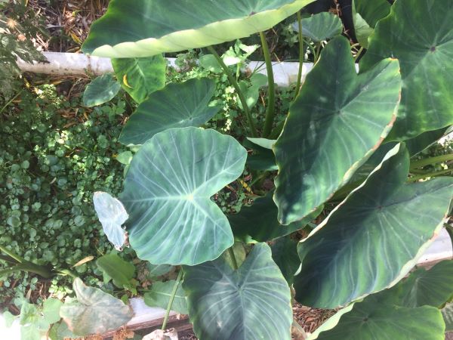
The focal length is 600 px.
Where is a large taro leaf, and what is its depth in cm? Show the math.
Location: (331, 129)
Endpoints: (281, 221), (384, 60)
Span in pixels = sqrt((384 - 281)**2 + (221 - 60)**2) = 191 px
True span ~ 39.2 cm
Distance from the camera = focal length * true span / span in pixels = 600 * 39.2 / 191 = 123.1 cm
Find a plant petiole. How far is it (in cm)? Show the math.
Location: (269, 88)
Endpoints: (262, 32), (269, 134)
Span in pixels = sqrt((269 - 262)**2 + (134 - 32)**2) = 102 px
True span ~ 26.2 cm
Distance from the camera = focal length * true span / span in pixels = 600 * 26.2 / 102 = 154.1 cm
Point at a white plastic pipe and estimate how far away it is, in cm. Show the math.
Location: (106, 66)
Endpoints: (17, 63), (309, 70)
Span in pixels = sqrt((309 - 17)**2 + (70 - 63)**2) = 292 px
True span ~ 84.8 cm
Distance from the camera = focal length * true span / span in pixels = 600 * 84.8 / 292 = 174.2 cm
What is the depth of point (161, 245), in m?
1.312
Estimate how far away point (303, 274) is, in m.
1.268
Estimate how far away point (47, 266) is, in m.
1.599
